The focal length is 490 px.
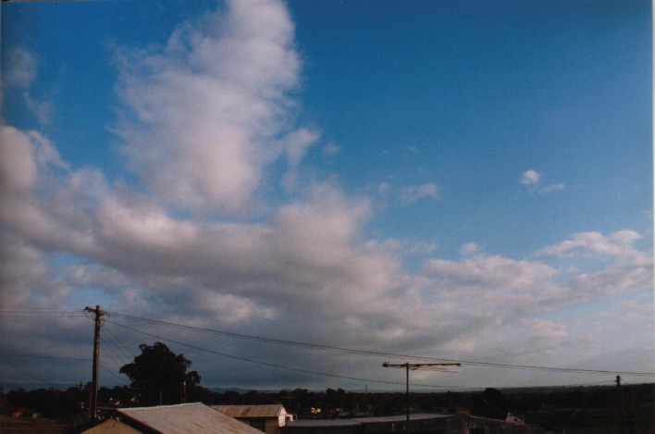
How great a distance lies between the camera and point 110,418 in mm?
20203

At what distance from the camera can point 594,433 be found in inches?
2232

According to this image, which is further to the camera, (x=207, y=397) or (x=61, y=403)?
(x=207, y=397)

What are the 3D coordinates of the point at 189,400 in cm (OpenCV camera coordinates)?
(-1996, 2644, 7056)

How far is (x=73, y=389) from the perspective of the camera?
69.0 meters

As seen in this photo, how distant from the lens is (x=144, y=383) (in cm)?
6888

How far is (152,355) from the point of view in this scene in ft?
229

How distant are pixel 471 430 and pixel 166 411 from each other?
26931mm

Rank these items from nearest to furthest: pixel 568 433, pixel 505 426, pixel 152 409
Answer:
pixel 152 409, pixel 505 426, pixel 568 433

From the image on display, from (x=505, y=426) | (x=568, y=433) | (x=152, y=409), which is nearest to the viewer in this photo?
(x=152, y=409)

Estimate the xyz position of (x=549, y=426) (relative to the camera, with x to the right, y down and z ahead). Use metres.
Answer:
(30.59, 28.87, 67.50)

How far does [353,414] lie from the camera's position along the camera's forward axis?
72.1 meters

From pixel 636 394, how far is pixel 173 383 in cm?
5574

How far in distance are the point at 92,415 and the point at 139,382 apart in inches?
1922

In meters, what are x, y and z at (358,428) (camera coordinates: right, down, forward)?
(2.76, 18.86, 43.53)

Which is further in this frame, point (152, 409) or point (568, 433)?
point (568, 433)

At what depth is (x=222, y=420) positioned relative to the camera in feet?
102

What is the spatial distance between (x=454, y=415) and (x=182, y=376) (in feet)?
143

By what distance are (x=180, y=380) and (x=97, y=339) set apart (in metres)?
46.1

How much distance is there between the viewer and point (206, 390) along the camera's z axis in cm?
7912

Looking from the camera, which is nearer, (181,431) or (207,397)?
(181,431)

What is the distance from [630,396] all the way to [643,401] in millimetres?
3367

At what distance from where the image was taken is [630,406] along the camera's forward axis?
4247 centimetres
